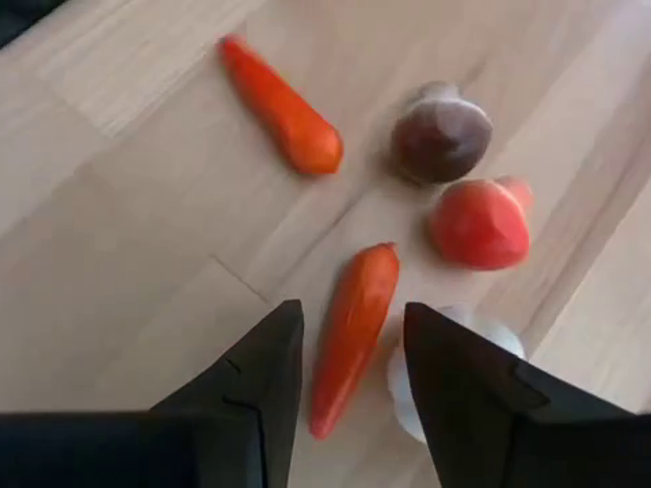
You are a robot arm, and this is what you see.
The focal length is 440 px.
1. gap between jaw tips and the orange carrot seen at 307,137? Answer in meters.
0.057m
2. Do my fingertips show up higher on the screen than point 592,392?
yes
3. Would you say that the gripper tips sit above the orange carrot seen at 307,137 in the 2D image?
no
